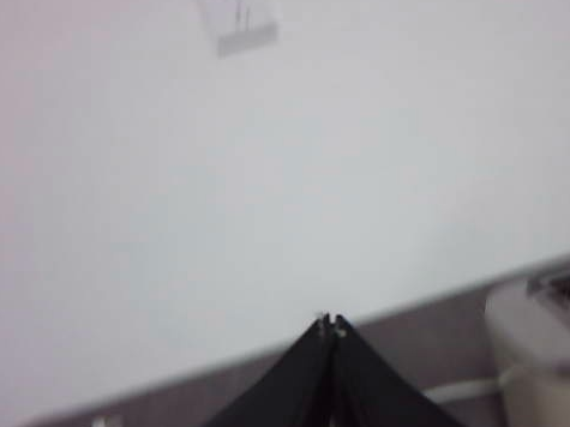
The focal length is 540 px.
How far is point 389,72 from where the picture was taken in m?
0.76

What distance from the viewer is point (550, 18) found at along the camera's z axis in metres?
0.75

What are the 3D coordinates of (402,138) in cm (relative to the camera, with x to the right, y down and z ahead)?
(17.1, -10.9, 78.2)

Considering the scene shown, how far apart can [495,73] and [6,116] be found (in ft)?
2.17

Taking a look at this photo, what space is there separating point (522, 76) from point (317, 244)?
15.18 inches

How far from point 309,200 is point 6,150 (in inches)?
15.99

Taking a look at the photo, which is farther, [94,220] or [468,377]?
[94,220]

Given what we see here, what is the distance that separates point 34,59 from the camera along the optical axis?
28.58 inches

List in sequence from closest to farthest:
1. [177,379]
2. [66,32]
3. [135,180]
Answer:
[66,32], [135,180], [177,379]

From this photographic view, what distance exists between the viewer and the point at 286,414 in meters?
0.09

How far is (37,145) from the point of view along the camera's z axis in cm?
75.5

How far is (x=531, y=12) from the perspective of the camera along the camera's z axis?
74.4 centimetres

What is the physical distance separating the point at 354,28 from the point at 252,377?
0.53m

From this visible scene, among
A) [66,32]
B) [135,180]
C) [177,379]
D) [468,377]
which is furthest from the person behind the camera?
[177,379]

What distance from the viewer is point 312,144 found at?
776 millimetres

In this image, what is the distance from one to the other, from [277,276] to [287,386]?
0.74 meters

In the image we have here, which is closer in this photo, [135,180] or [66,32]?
[66,32]

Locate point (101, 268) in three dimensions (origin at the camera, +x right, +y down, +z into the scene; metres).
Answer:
(-0.262, 0.079, 0.807)

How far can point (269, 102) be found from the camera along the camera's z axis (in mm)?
758

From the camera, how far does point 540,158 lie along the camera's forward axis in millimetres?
806

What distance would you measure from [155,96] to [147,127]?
4.3cm

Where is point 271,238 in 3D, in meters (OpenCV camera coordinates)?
(-0.019, 0.037, 0.811)

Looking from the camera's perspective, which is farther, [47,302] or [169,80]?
[47,302]
